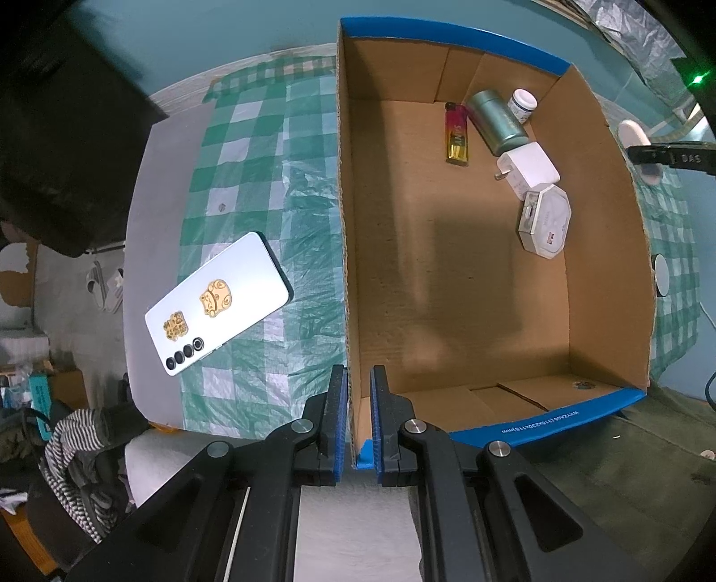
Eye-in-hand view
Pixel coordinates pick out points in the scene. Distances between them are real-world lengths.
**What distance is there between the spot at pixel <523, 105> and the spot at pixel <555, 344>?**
roughly 9.6 in

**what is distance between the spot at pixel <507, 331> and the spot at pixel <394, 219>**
Just about 5.7 in.

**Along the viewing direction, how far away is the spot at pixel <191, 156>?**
I'd say 9.5 in.

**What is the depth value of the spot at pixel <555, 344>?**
The spot at pixel <555, 344> sits about 8.6 in away.

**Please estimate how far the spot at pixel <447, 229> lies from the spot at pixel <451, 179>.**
Roughly 2.1 in in a straight line.

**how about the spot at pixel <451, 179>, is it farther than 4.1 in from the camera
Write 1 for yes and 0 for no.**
1

